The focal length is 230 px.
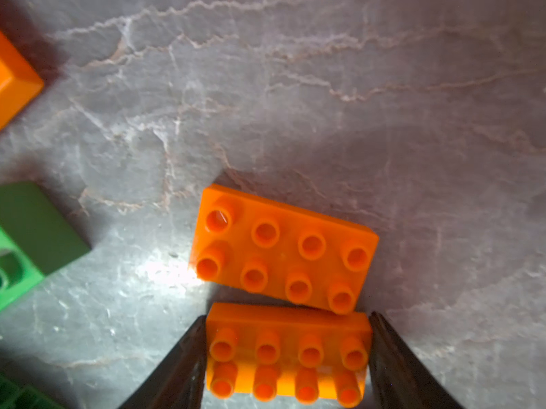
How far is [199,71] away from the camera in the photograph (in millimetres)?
79

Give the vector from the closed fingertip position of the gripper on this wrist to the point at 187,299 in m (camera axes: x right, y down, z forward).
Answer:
(-0.039, -0.011, 0.003)

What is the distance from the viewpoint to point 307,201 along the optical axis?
88 millimetres

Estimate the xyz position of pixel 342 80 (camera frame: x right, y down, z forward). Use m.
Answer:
(0.025, -0.041, 0.078)

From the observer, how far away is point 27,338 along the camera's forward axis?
10.4 centimetres

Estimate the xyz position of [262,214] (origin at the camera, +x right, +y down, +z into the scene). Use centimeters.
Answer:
(-0.3, 0.3, 7.7)

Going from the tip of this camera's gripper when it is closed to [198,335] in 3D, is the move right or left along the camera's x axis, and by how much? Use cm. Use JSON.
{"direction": "left", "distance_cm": 3.0}

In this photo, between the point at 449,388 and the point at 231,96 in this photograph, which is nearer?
the point at 231,96

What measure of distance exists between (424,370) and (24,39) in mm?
157

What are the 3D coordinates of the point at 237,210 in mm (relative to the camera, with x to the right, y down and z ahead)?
(-12, 2, 77)

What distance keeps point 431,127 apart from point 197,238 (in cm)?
9.1

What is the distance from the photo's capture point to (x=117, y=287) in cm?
9.8

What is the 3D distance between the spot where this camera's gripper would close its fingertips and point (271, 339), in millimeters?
12

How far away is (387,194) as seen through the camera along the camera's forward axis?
0.09 metres

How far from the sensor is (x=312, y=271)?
8.1 centimetres

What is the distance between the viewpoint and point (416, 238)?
91 mm

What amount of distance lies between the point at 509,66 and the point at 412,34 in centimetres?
3.7

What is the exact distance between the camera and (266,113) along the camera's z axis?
8.1cm

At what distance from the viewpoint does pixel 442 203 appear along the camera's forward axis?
0.286ft

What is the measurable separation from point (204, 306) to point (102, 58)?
93 mm

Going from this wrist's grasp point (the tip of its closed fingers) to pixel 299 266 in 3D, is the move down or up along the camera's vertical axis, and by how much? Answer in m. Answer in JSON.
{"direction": "up", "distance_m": 0.028}

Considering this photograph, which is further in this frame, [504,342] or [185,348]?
[504,342]

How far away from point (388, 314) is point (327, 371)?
3.4 centimetres

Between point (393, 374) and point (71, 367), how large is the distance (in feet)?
0.43
